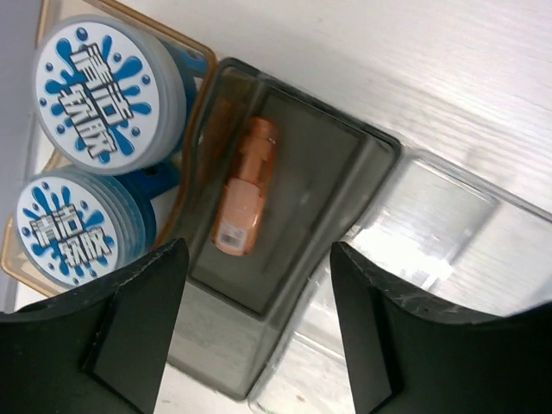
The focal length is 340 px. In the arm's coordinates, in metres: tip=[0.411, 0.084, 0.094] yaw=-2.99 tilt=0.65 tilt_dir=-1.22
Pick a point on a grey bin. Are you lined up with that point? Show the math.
Grey bin: at (324, 186)
Spot straight below the gripper: (278, 210)
Offset right in the image: about 0.029 m
Offset up in the image: about 0.017 m
Image right, in the arm's axes = (cos(yaw), sin(yaw)) = (cos(-2.99), sin(-2.99)) = (-0.989, -0.151)
Image up, in the arm's axes = (-sin(yaw), cos(yaw)) = (0.151, -0.989)
Move = offset right * image right + offset up * image up = 0.029 * (-0.989, -0.151) + 0.017 * (0.151, -0.989) = (-0.026, -0.021) m
New position = tip + move = (0.411, 0.084) + (-0.026, -0.021) = (0.385, 0.063) m
Length of the move = sqrt((-0.026)^2 + (-0.021)^2) = 0.033 m
Lined up (within 0.02 m)? 0.033 >= 0.02, so no
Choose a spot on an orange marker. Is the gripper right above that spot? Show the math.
Orange marker: at (244, 201)
Spot straight below the gripper: (278, 210)
Offset right in the image: about -0.017 m
Offset up in the image: about 0.010 m
Image right, in the arm's axes = (cos(yaw), sin(yaw)) = (cos(-2.99), sin(-2.99)) = (-0.989, -0.151)
Image up, in the arm's axes = (-sin(yaw), cos(yaw)) = (0.151, -0.989)
Move = offset right * image right + offset up * image up = -0.017 * (-0.989, -0.151) + 0.010 * (0.151, -0.989) = (0.018, -0.007) m
New position = tip + move = (0.411, 0.084) + (0.018, -0.007) = (0.429, 0.077) m
Length of the move = sqrt(0.018^2 + (-0.007)^2) = 0.019 m
Lined up (within 0.02 m)? 0.019 < 0.02, so yes
